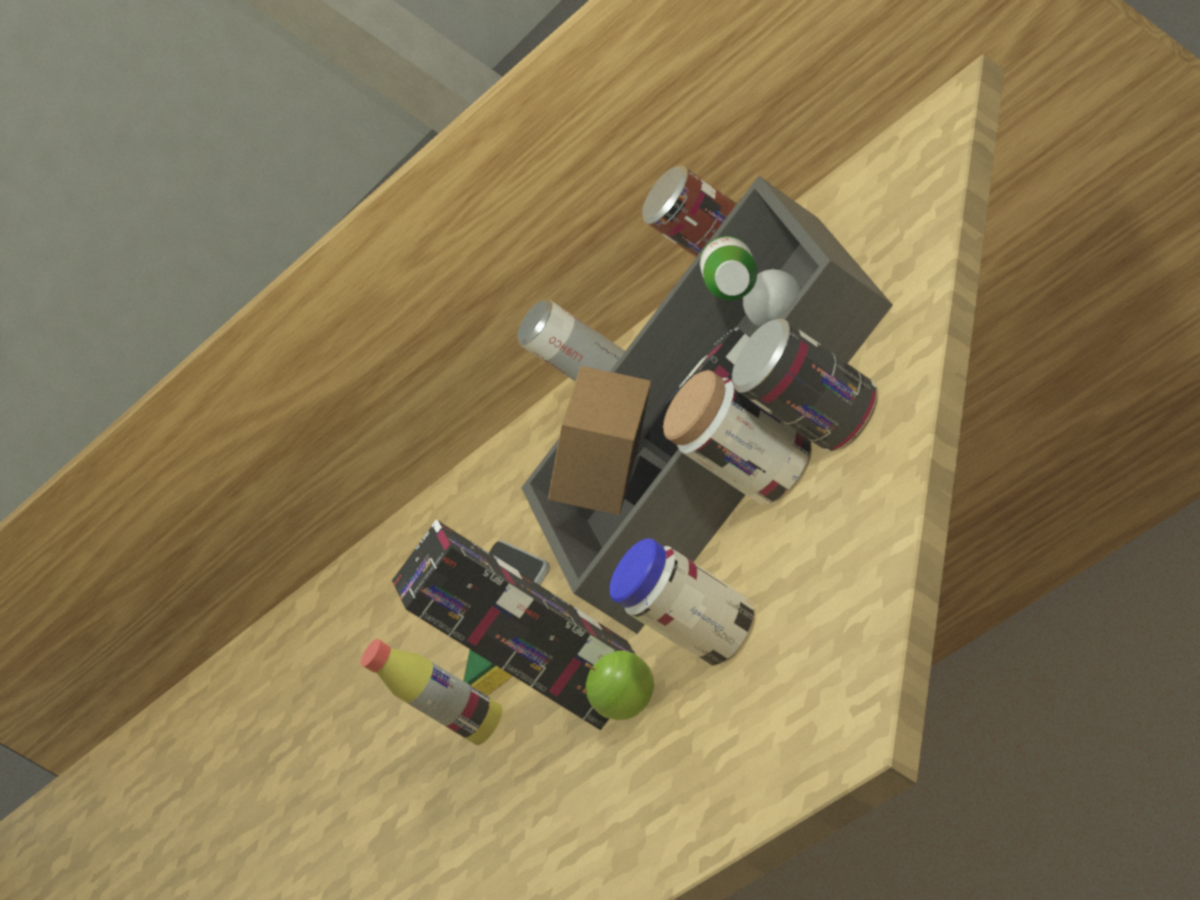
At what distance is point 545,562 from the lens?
3.52 metres

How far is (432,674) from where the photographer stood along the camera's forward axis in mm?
3392

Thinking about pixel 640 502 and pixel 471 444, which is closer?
pixel 640 502

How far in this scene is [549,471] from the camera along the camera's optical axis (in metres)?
3.47

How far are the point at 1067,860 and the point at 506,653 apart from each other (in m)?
0.90

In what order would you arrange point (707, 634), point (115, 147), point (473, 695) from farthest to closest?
1. point (115, 147)
2. point (473, 695)
3. point (707, 634)

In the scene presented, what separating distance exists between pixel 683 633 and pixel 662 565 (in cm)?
6.4

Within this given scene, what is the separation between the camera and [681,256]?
385.1 cm

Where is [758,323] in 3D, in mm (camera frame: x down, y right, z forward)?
(-117, 147, 3336)

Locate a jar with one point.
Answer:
[736,438]

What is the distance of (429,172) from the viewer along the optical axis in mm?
3818

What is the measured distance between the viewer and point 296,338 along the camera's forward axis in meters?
4.04

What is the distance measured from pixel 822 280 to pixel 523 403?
92.3cm

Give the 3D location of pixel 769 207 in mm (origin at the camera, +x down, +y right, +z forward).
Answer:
(-230, 161, 3419)

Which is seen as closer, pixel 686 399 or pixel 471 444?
pixel 686 399

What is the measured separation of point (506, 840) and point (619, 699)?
0.21 m

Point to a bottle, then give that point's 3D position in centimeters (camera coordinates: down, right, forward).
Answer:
(434, 691), at (22.8, -15.6, 339.1)

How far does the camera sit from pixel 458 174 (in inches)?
150.15

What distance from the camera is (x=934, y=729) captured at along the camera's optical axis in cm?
419.9
